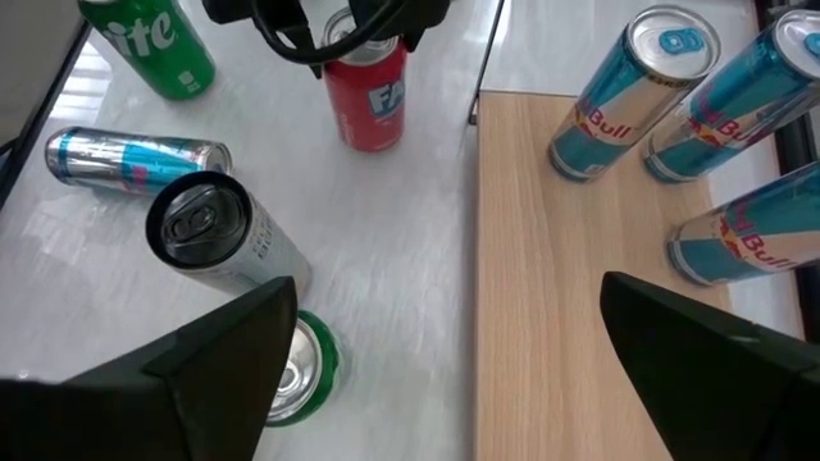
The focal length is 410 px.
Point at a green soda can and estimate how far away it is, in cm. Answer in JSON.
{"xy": [309, 382], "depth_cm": 21.8}
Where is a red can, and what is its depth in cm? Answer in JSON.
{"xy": [365, 76], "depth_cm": 29.1}
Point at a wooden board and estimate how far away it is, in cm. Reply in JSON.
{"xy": [568, 231], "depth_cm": 33.5}
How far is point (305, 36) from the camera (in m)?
0.246
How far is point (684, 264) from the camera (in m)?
0.310
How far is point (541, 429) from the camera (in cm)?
28.7
